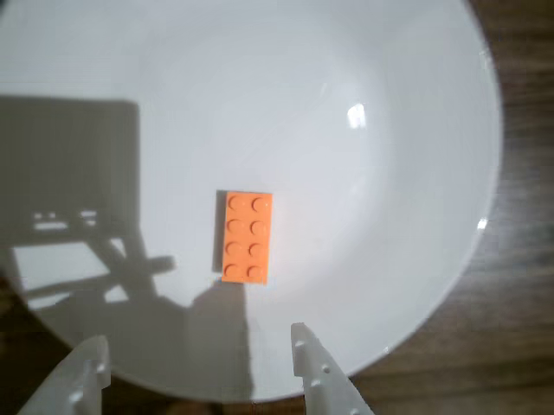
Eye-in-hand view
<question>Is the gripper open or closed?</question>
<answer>The gripper is open.</answer>
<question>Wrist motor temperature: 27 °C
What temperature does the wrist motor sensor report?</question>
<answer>The wrist motor sensor reports 27 °C.</answer>
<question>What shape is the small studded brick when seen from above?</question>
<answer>It is a rectangle.</answer>
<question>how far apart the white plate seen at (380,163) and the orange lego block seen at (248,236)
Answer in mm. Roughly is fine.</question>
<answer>Approximately 63 millimetres.</answer>
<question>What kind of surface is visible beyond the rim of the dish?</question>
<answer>It is a dark brown surface that looks like wood.</answer>
